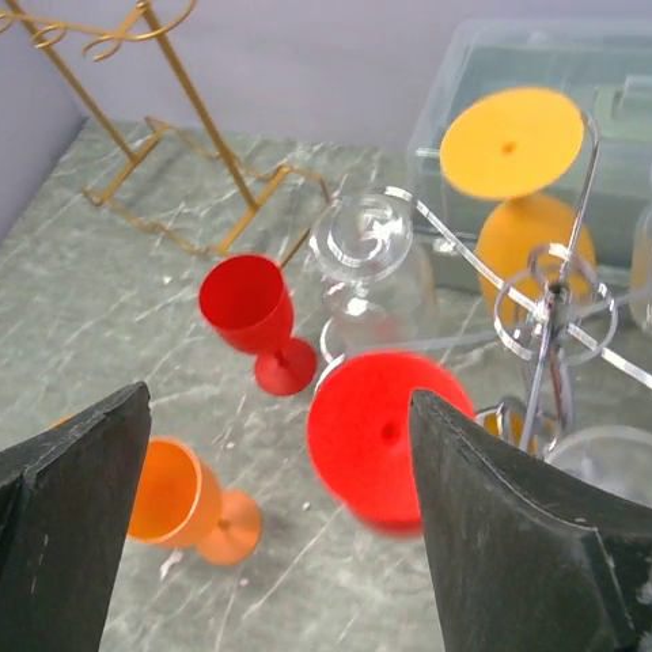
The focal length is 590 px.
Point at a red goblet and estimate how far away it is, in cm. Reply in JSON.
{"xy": [246, 302], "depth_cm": 58.5}
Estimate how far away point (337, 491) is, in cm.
25.8
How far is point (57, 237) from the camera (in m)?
0.893
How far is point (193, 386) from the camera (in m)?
0.703
